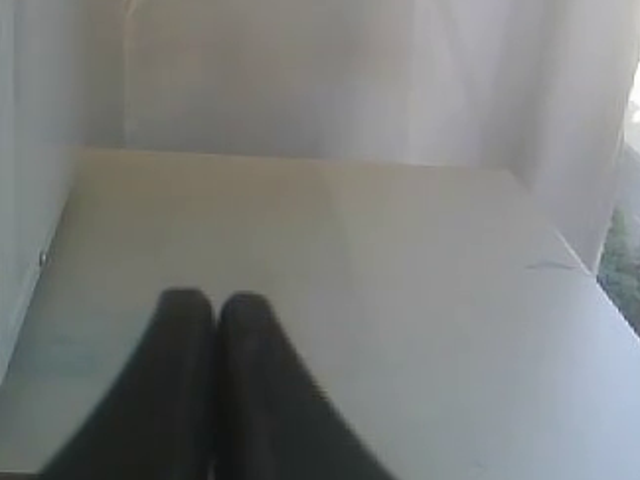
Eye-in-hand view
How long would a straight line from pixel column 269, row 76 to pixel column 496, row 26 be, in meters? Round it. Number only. 0.17
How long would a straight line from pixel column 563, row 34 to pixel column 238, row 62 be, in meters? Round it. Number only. 0.23
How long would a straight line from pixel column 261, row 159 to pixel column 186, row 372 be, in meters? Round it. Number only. 0.64
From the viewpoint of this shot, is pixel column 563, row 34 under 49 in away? yes
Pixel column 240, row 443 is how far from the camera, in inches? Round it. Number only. 3
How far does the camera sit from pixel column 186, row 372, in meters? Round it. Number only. 0.10
